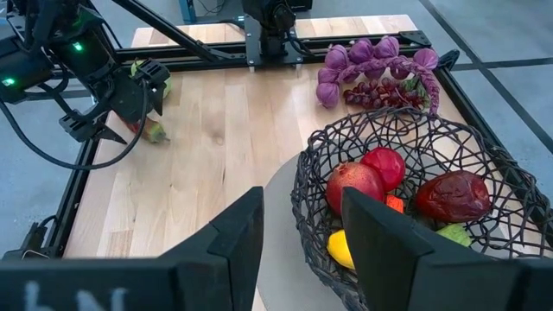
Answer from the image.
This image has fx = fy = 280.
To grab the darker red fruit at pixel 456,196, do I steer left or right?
right
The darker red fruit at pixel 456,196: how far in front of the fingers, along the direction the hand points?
~9.0 in
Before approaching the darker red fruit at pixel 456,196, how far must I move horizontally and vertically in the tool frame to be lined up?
9.1 in right, then 5.0 in down
